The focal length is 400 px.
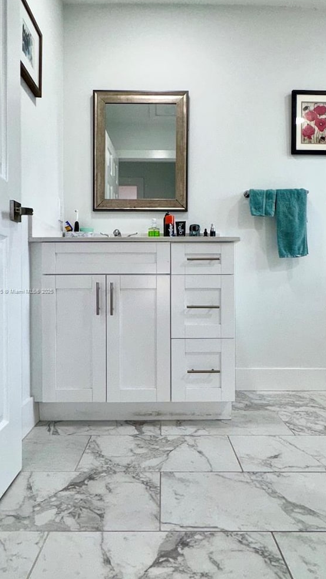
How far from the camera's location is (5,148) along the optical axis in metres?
1.26

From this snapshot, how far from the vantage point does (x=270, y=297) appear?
8.16ft

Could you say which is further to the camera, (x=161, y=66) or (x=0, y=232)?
(x=161, y=66)

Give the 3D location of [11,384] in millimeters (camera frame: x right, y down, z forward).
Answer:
(-501, 314, 1307)

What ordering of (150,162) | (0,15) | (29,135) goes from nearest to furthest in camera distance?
(0,15)
(29,135)
(150,162)

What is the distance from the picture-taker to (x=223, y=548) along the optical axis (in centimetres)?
98

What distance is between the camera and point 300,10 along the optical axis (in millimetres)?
2445

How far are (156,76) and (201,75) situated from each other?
275 mm

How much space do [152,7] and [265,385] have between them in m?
2.41

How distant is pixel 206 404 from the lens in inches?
75.9

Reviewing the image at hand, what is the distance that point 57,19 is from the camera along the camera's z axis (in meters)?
2.30

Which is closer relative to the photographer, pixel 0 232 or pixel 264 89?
pixel 0 232

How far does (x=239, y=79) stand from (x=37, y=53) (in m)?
1.22

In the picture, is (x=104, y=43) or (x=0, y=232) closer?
(x=0, y=232)

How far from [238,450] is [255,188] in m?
1.58

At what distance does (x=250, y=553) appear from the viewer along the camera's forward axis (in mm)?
957

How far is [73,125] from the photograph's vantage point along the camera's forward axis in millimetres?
2421

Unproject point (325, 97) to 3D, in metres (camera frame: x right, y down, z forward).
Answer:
(1.01, -1.19, 2.46)

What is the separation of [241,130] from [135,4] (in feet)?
3.24

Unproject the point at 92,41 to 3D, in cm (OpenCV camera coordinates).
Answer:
(-43, -151, 241)

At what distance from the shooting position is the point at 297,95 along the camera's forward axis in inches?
96.0

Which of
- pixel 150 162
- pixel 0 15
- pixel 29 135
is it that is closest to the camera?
pixel 0 15

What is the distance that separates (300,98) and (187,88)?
71 centimetres
